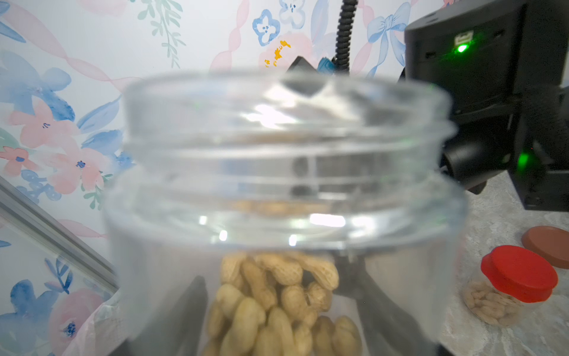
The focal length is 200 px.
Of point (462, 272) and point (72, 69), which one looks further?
point (462, 272)

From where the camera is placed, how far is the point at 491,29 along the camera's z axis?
10.1cm

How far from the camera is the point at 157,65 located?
0.402 metres

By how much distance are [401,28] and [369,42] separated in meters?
0.108

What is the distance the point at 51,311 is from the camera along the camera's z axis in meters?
0.403

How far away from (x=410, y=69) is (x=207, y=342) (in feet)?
0.723

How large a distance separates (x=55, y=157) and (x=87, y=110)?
0.118m

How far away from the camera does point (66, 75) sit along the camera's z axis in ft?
1.178

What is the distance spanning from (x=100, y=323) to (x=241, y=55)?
480 millimetres

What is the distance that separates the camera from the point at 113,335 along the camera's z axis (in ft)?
0.685

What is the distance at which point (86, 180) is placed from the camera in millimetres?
446

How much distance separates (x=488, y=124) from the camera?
13.7 centimetres

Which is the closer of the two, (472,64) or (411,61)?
(472,64)

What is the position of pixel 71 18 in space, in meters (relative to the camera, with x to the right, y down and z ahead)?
(-0.349, -0.254, 0.332)

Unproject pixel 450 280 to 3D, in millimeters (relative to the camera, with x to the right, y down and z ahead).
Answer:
(340, 185, 397)

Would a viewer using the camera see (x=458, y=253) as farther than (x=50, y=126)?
Yes

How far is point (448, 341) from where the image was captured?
336 millimetres

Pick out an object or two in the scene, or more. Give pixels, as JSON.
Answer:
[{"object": "brown lid", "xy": [550, 246]}, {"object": "peanuts", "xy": [277, 295]}]
